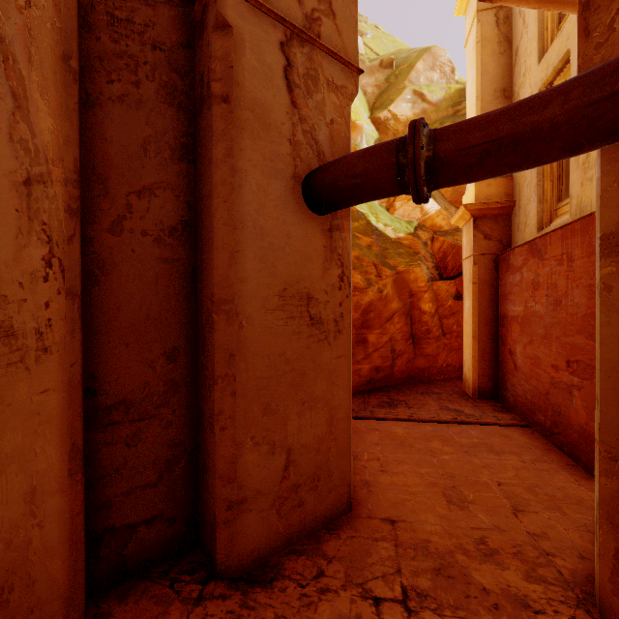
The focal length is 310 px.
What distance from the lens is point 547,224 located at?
701 cm

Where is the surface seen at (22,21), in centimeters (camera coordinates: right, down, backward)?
(-212, -213, -229)

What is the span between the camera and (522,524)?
3791mm

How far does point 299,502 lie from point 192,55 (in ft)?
16.8

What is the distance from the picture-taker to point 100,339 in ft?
9.52

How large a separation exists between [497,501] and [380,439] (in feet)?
7.52

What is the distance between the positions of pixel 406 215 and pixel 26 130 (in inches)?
505

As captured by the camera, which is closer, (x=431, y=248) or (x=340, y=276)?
(x=340, y=276)

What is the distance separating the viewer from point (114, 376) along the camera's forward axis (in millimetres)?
2971

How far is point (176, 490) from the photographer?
3314 millimetres

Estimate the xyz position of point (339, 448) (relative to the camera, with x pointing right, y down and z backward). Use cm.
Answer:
(39, 176, -391)

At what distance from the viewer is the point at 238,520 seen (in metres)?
3.07

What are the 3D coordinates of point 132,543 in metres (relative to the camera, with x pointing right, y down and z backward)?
(-1.75, 2.32, -3.07)

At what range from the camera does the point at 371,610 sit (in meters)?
2.73

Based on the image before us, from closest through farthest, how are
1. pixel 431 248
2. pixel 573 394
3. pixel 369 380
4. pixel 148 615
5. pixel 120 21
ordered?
1. pixel 148 615
2. pixel 120 21
3. pixel 573 394
4. pixel 369 380
5. pixel 431 248

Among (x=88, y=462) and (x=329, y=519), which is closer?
(x=88, y=462)

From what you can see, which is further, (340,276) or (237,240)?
(340,276)

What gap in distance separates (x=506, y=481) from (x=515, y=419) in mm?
3152

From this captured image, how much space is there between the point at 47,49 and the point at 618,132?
4.09m

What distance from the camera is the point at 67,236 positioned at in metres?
2.46

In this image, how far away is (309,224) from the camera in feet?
11.8

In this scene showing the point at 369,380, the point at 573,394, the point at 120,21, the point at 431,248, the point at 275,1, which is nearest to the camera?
the point at 120,21

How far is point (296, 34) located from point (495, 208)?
7.30 m
